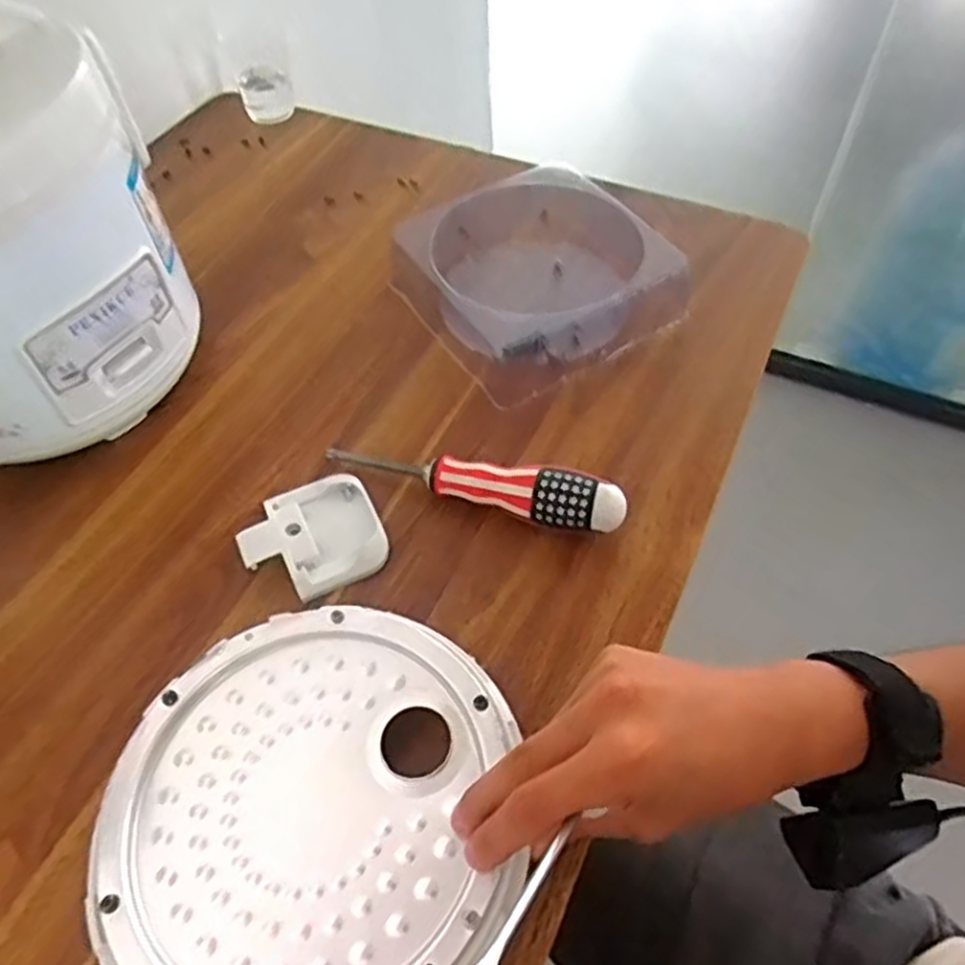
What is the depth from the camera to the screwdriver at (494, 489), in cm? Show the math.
Edge pixels: (325, 453), (626, 512)
True size across the view ≈ 18.4 cm
Size in the image = √((626 − 325)² + (512 − 453)²) = 307 px
Focal length ≈ 750 px
Distance = focal length × true size ÷ size in the image = 750 × 18.4 ÷ 307 = 45.0 cm
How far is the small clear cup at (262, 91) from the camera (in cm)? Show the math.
Edge pixels: (266, 64), (266, 125)
True size across the view ≈ 6.1 cm
Size in the image = 125 − 64 = 61 px
Distance = focal length × true size ÷ size in the image = 750 × 6.1 ÷ 61 = 75.0 cm
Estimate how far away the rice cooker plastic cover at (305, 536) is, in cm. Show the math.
Edge pixels: (244, 566), (376, 511)
True size across the view ≈ 8.4 cm
Size in the image = √((376 − 244)² + (566 − 511)²) = 143 px
Distance = focal length × true size ÷ size in the image = 750 × 8.4 ÷ 143 = 44.1 cm
